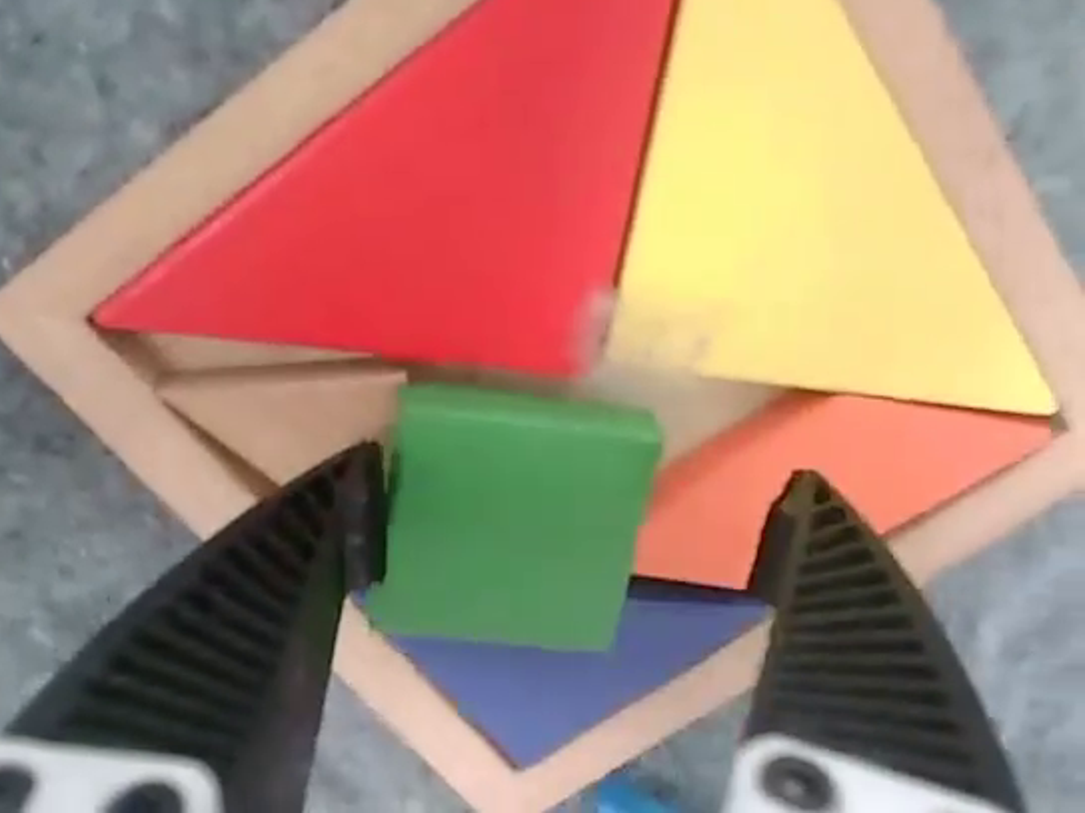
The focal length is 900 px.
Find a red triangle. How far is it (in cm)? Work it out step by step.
Pixel: (442, 224)
Opposite edges: (389, 73), (584, 316)
Span in pixels = √((584 - 389)² + (316 - 73)²) = 312 px
True span ≈ 4.1 cm
Distance = focal length × true span / span in pixels = 900 × 4.1 / 312 = 11.8 cm
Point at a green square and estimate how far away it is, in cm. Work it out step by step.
Pixel: (518, 492)
Opposite edges: (496, 639), (535, 396)
Span in pixels = √((535 - 496)² + (639 - 396)²) = 246 px
True span ≈ 3.6 cm
Distance = focal length × true span / span in pixels = 900 × 3.6 / 246 = 13.2 cm
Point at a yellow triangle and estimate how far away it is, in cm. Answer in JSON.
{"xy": [802, 254], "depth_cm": 12.4}
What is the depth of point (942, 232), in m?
0.12
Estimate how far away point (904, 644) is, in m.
0.09
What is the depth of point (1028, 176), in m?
0.13
